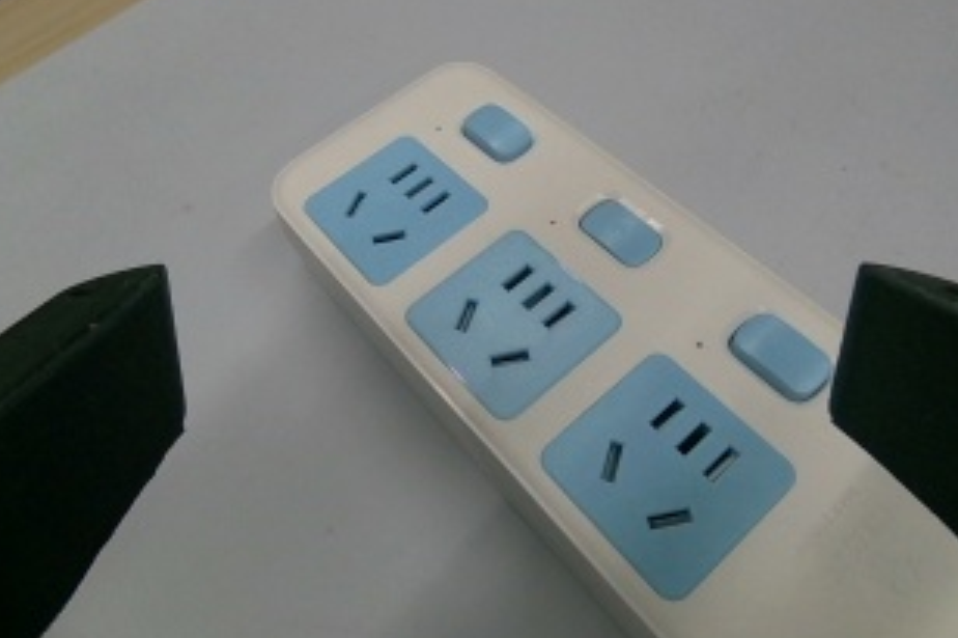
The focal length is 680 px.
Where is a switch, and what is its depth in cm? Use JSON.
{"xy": [779, 356], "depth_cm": 13.1}
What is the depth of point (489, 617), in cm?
14.1
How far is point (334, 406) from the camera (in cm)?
16.9
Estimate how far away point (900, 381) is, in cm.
8.2
